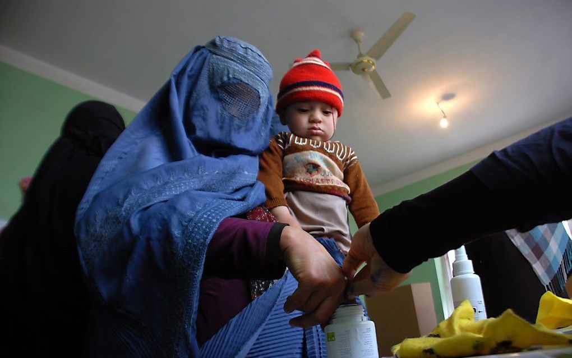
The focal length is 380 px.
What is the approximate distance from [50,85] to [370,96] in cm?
281

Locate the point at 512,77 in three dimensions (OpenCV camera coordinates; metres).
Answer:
(2.17, -0.97, 3.58)

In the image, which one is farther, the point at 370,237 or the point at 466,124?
the point at 466,124

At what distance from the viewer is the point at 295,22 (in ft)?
9.20

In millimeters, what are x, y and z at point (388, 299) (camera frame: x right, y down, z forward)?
(556, 653, 2039)

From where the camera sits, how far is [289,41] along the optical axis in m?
2.97

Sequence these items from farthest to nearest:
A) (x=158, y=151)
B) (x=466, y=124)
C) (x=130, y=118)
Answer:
(x=466, y=124)
(x=130, y=118)
(x=158, y=151)

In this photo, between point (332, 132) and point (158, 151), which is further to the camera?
point (332, 132)

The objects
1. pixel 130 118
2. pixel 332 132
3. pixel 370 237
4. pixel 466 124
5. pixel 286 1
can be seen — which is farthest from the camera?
pixel 466 124

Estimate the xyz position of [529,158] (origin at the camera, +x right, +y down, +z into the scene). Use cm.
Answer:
(30, -3, 46)

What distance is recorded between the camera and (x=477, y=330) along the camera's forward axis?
1.94ft

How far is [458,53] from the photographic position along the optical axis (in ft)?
10.5

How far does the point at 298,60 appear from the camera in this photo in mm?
1370

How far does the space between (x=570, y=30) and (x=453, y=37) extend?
0.99 metres

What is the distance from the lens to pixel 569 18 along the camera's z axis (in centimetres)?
296

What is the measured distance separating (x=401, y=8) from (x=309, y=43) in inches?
28.5

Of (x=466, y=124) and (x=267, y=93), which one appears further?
(x=466, y=124)

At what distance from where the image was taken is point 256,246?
0.58m

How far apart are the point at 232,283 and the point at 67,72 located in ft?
10.7

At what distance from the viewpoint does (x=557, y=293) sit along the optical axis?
3.72 ft

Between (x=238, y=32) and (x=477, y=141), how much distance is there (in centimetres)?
341

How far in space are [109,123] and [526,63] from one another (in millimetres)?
3692

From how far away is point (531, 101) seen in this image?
3996 mm
